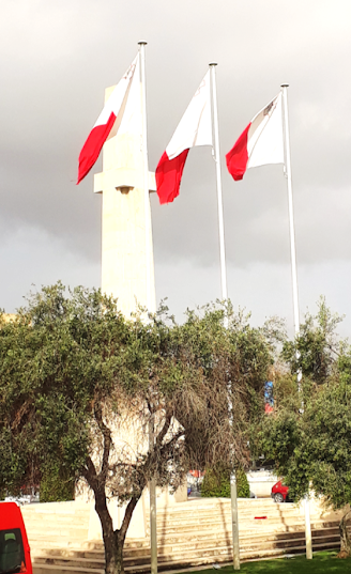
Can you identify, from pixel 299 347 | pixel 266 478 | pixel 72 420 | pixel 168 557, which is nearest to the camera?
pixel 72 420

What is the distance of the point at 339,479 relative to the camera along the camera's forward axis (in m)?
14.2

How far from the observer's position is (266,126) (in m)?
19.7

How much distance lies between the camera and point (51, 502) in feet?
99.2

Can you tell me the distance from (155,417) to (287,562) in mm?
7386

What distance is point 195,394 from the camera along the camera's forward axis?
15.0 metres

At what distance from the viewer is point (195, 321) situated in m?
15.9

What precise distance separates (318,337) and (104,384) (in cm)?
494

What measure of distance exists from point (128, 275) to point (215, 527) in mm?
8171

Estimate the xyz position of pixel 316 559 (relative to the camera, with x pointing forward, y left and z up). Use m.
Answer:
(20.63, -3.85, -7.46)

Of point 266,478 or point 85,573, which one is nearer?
point 85,573

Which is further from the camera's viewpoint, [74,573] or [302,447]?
[74,573]

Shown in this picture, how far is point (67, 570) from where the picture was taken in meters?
19.8

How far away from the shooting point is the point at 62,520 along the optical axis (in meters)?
24.0

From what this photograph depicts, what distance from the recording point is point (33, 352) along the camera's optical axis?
48.5 feet

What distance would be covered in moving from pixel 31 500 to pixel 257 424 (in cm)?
3438

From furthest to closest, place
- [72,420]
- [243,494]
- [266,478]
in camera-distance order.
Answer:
[266,478], [243,494], [72,420]

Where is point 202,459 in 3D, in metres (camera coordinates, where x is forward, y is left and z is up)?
(15.97, -0.57, -3.63)

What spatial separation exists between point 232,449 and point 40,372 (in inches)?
172

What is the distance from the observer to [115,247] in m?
23.1

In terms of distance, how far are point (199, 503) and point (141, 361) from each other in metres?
12.7

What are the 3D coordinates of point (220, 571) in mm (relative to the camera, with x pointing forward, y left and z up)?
(18948, -1141, -7142)

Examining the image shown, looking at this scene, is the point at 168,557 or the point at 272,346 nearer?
the point at 272,346
